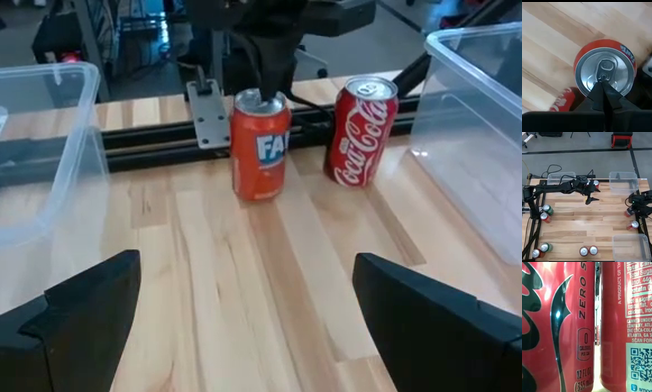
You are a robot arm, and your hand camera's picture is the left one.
**Question:** For my lab report, what is the width of the red can @ (365, 128)? I need it in inches. Answer in JSON.
**Answer:** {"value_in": 2.4}

**Question:** How long do you think the red can @ (365, 128) is? I need it in inches. Answer in JSON.
**Answer:** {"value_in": 5.1}

